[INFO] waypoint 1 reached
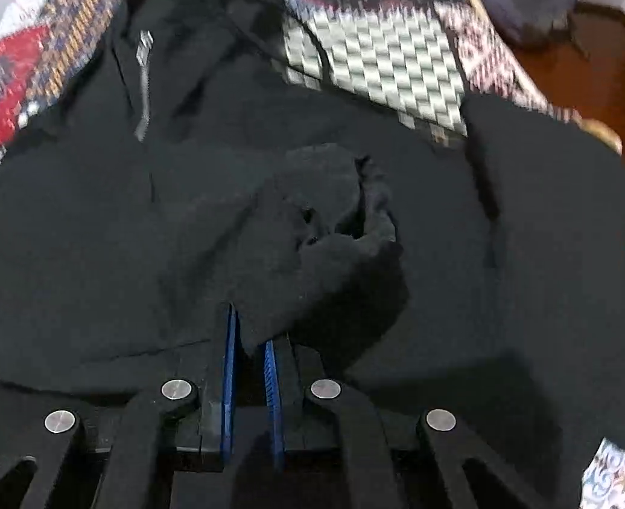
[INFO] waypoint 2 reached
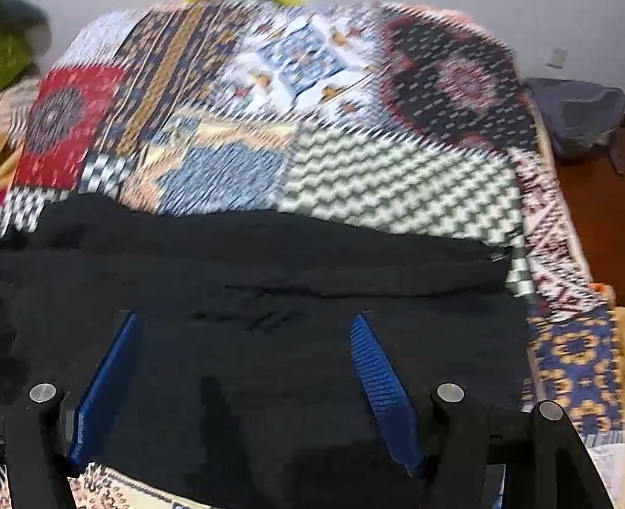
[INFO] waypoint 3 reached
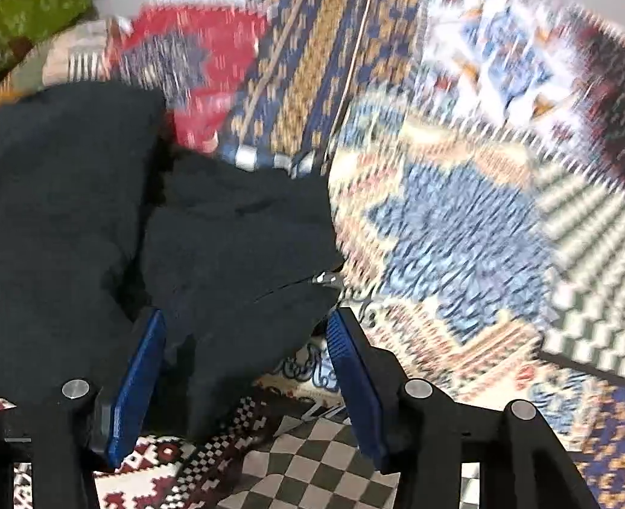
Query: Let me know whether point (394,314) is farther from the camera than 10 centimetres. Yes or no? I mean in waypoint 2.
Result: yes
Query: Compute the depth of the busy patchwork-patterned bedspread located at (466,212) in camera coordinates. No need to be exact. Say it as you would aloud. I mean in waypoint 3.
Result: twenty-two centimetres
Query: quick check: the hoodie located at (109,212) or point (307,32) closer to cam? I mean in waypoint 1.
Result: the hoodie located at (109,212)
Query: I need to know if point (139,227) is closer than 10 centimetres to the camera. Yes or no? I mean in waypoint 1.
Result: no
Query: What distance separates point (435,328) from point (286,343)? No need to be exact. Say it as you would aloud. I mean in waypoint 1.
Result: nine centimetres
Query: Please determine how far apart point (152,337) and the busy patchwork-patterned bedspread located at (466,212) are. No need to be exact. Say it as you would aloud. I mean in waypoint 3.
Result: twenty centimetres
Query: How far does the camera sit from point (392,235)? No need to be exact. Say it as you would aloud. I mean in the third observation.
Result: twenty-two centimetres
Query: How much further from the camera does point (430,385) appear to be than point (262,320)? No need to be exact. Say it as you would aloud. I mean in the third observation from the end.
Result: four centimetres
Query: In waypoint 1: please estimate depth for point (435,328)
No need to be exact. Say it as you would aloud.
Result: sixteen centimetres
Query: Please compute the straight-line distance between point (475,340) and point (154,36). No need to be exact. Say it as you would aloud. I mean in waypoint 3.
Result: thirty-eight centimetres
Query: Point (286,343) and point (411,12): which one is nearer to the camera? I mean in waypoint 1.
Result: point (286,343)
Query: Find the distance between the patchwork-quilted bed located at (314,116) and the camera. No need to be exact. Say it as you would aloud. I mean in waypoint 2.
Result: forty-two centimetres
